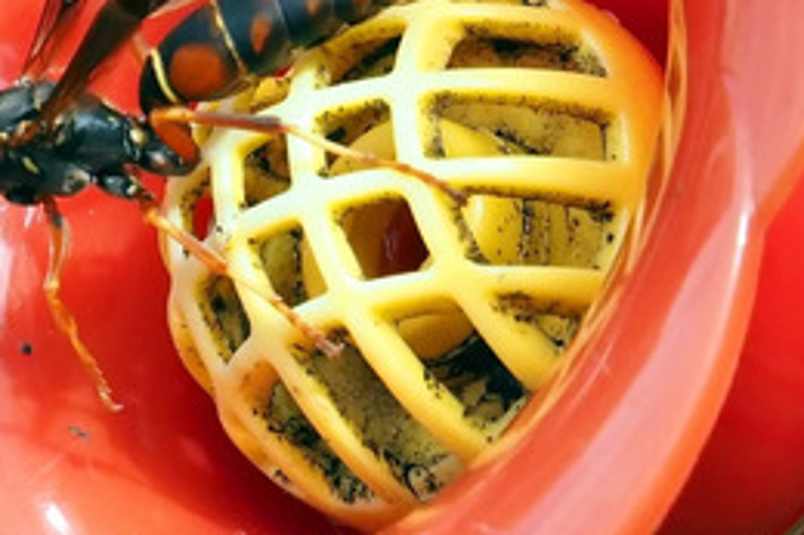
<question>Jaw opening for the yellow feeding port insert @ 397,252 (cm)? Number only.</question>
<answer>2.0</answer>
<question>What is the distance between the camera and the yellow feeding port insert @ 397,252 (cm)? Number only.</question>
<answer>14.8</answer>
